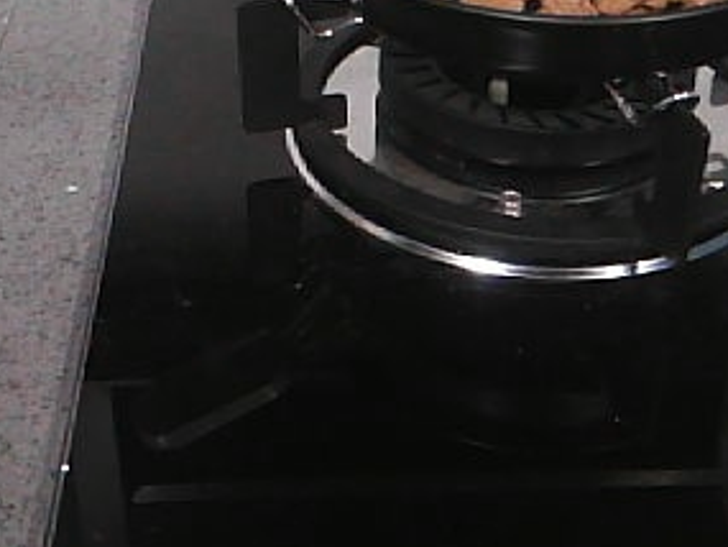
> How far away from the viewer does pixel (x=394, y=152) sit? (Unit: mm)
423 millimeters
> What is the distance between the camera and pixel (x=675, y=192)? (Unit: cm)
37.4 centimeters
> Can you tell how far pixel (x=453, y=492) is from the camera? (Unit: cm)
32.8 centimeters
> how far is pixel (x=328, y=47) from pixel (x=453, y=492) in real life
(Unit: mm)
174 millimeters
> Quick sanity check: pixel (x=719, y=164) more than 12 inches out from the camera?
yes
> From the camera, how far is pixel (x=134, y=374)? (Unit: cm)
36.0 centimeters
